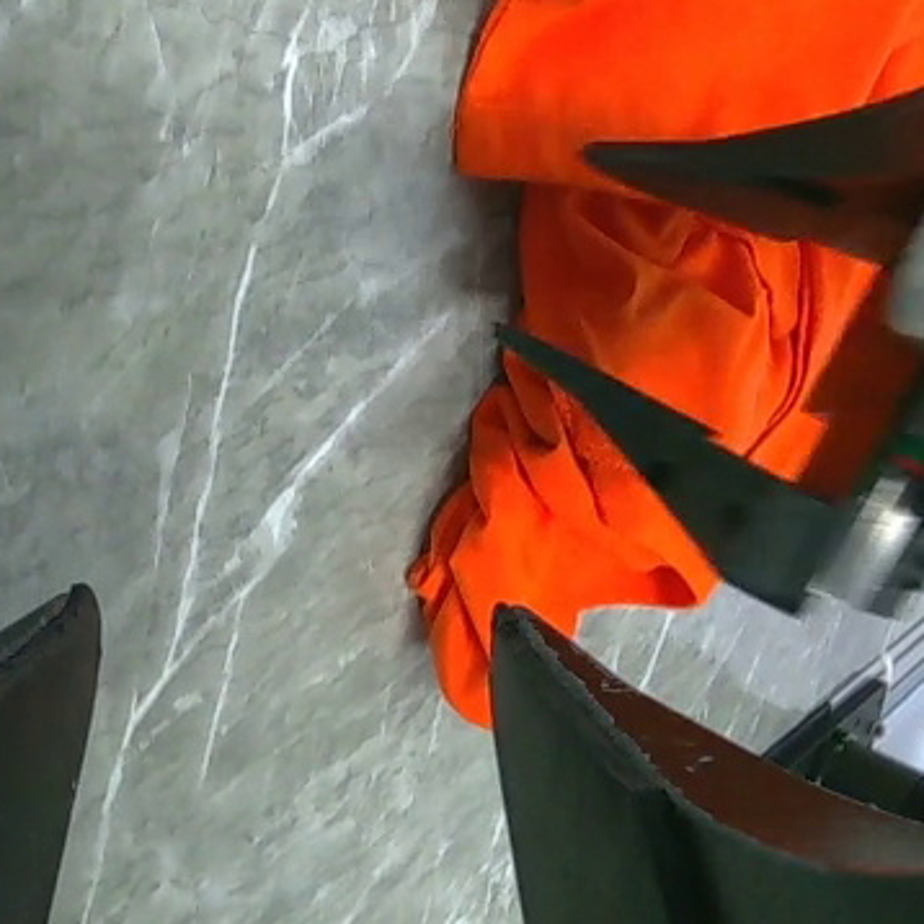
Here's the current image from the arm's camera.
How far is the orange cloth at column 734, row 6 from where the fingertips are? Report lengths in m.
approx. 0.242 m
